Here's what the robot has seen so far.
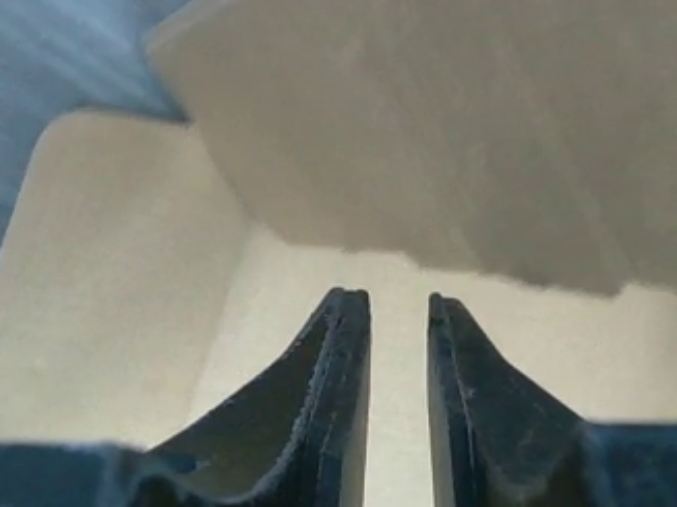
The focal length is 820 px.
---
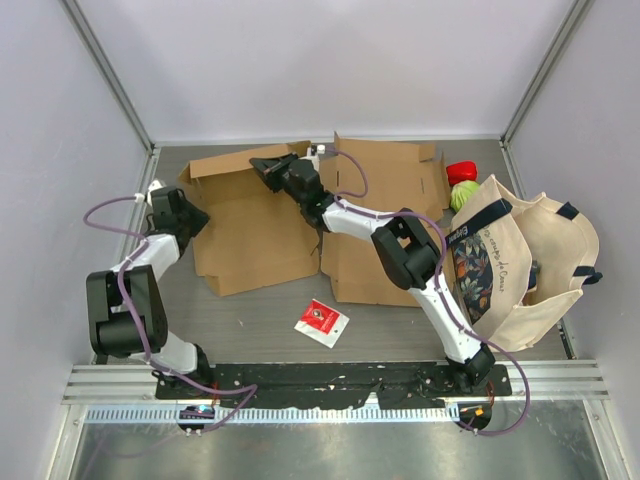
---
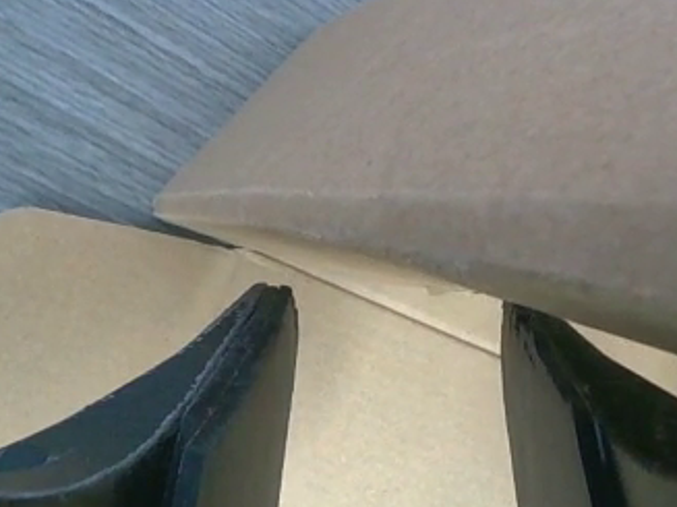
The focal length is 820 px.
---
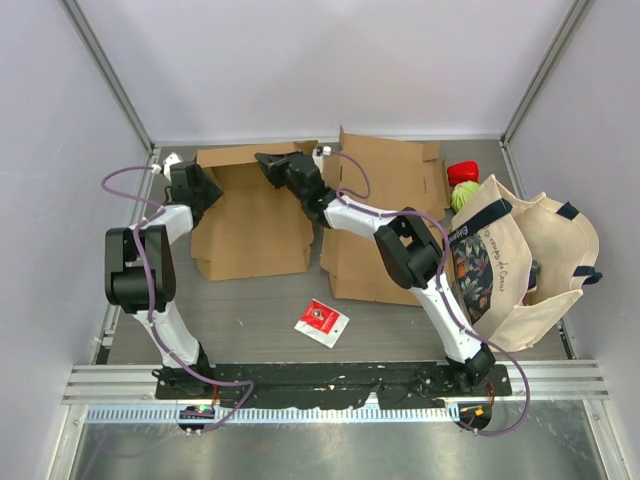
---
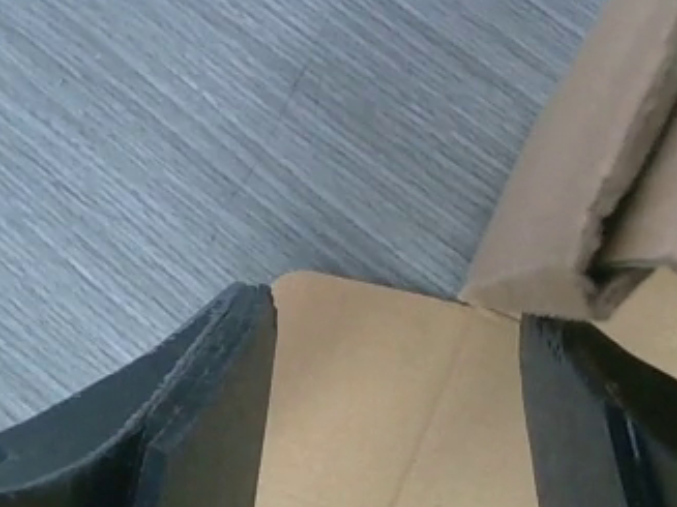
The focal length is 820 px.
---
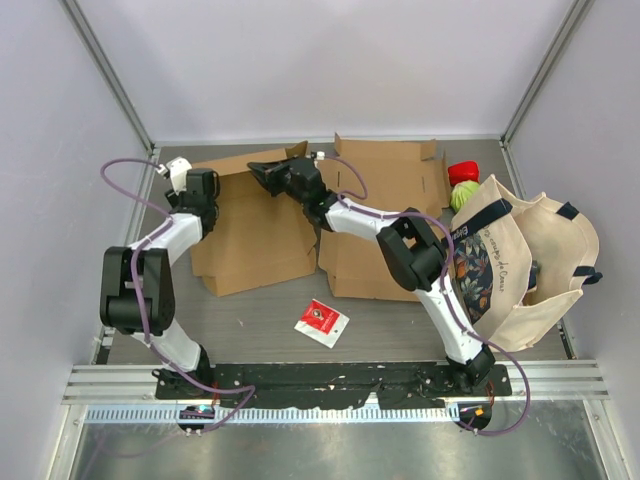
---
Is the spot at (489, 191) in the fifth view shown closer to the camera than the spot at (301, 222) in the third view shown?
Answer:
Nope.
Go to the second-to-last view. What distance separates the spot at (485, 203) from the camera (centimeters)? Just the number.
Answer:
23.6
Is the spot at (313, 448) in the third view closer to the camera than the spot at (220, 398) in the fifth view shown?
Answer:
Nope.
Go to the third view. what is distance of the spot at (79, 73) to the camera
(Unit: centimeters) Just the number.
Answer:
18.8
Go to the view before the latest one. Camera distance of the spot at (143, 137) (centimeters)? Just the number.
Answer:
24.7
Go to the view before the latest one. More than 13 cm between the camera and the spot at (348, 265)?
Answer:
Yep.
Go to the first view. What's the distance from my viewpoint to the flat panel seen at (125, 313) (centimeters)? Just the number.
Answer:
20.6
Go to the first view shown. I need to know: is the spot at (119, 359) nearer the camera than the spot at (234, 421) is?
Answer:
Nope.
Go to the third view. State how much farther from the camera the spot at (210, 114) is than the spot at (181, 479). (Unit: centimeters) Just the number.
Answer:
11.9
